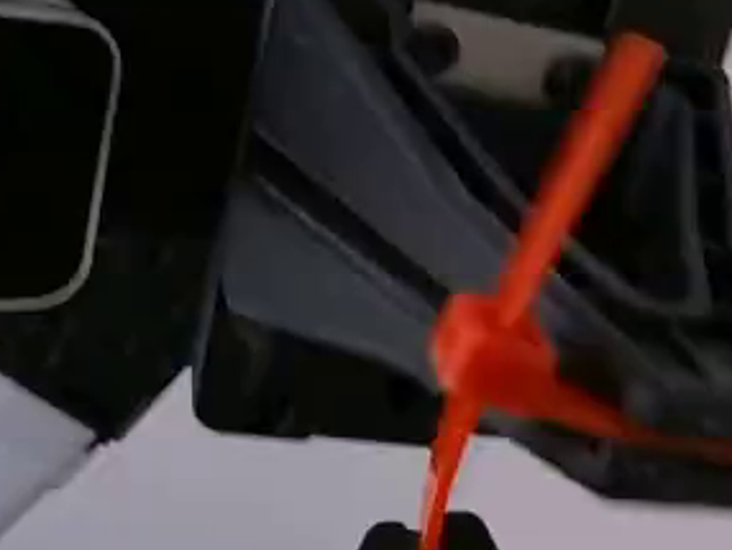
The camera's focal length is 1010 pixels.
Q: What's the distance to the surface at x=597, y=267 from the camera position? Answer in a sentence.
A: I'd say 93 millimetres.
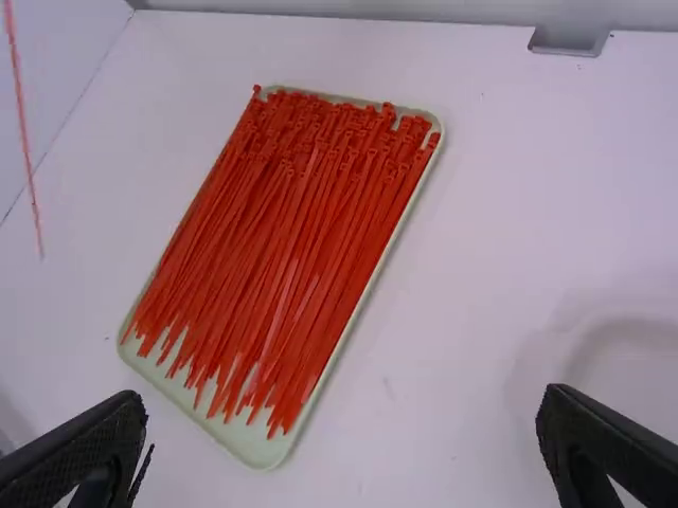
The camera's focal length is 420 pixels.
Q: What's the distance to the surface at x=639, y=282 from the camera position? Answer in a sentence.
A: I'd say 301 millimetres.
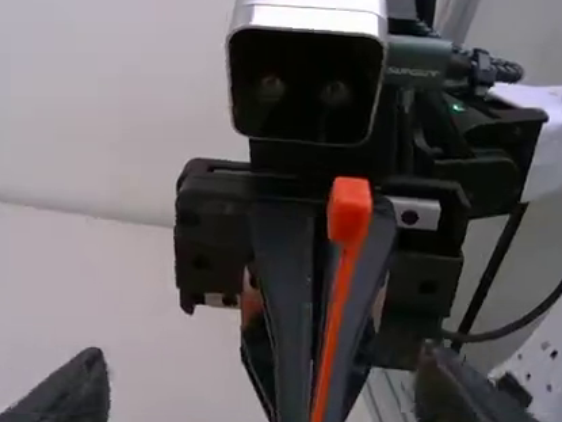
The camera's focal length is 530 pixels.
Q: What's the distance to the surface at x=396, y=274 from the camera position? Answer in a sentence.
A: I'd say 195 millimetres.
